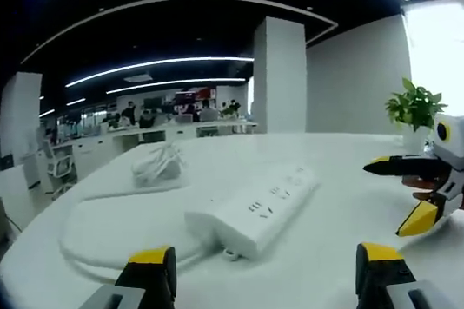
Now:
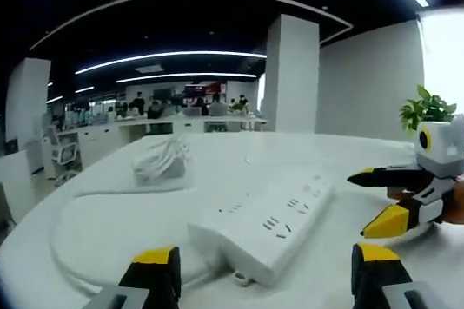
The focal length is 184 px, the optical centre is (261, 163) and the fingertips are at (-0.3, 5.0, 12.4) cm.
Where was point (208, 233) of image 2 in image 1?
[203, 218]
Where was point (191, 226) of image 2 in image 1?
[188, 214]
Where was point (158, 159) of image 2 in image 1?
[155, 161]
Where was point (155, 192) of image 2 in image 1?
[155, 192]
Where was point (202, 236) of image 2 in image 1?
[197, 223]
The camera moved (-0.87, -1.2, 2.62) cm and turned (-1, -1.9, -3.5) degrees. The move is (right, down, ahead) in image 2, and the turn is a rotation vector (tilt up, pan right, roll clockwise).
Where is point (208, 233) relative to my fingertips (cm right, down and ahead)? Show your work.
In image 1: (203, 218)
Lens distortion: too large to triangulate
Estimated depth ≈ 13.6 cm
Right of the camera ≈ -4.3 cm
Down from the camera ≈ 5.5 cm
From the fingertips = (right, down, depth) − fingertips = (-4.3, 5.5, 13.6) − (-0.3, 5.0, 12.4) = (-4.0, 0.5, 1.2) cm
Is that point where the fingertips would close? maybe
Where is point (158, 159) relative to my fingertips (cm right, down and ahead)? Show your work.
In image 1: (155, 161)
Lens distortion: too large to triangulate
Estimated depth ≈ 30.4 cm
Right of the camera ≈ -19.1 cm
Down from the camera ≈ -0.9 cm
From the fingertips = (right, down, depth) − fingertips = (-19.1, -0.9, 30.4) − (-0.3, 5.0, 12.4) = (-18.8, -5.9, 18.0) cm
Is that point where the fingertips would close? no
